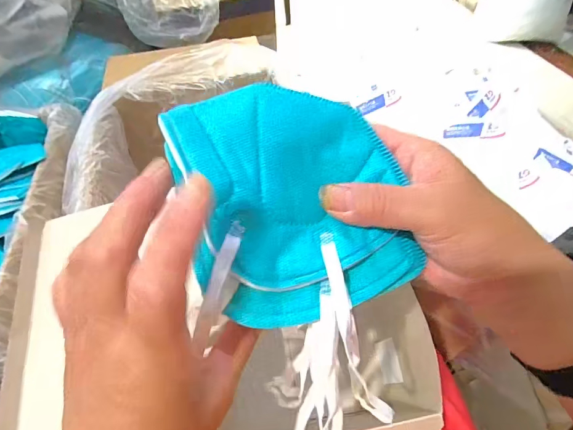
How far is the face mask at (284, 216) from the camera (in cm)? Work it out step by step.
Opposite edges: (257, 83), (318, 320)
Physical size ≈ 13.0 cm
Apparent size = √((318 − 257)² + (320 − 83)²) = 245 px
Focal length ≈ 370 px
Depth = focal length × physical size ÷ apparent size = 370 × 13.0 ÷ 245 = 19.6 cm
